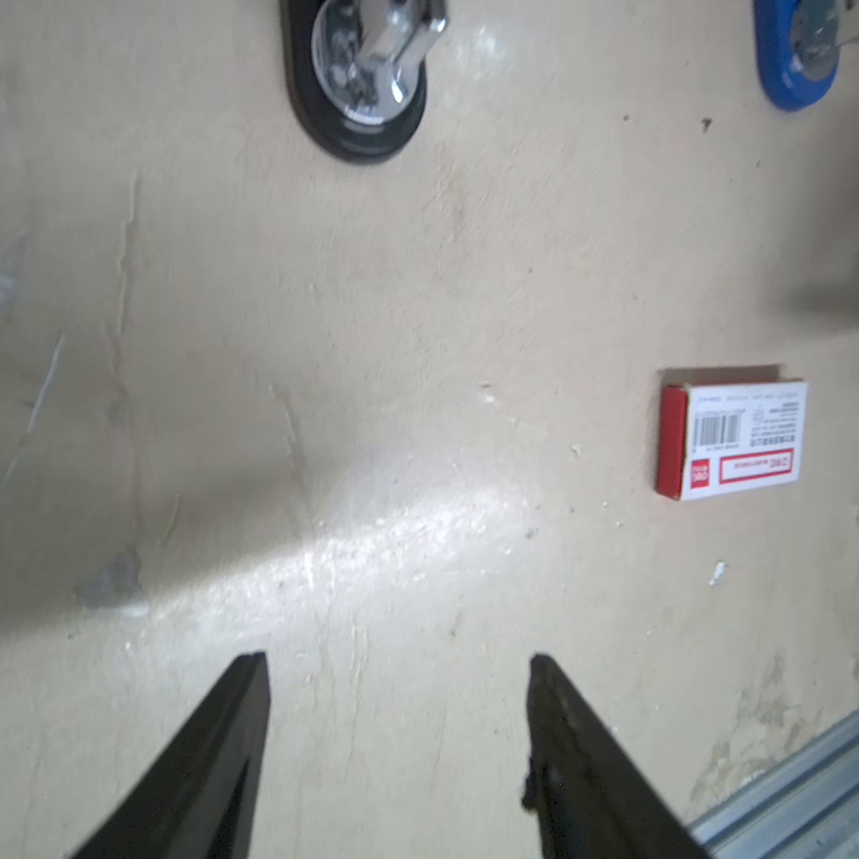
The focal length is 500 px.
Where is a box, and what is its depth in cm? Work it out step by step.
Pixel: (730, 430)
Edges: (730, 384), (734, 491)
Size in the image = sqrt((734 - 730)^2 + (491 - 384)^2) = 107 px
Actual size: about 3.9 cm
Depth = focal length * actual size / size in the image = 500 * 3.9 / 107 = 18.2 cm
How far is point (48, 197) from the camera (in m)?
0.113
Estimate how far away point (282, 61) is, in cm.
12.8
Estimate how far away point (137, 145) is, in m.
0.118
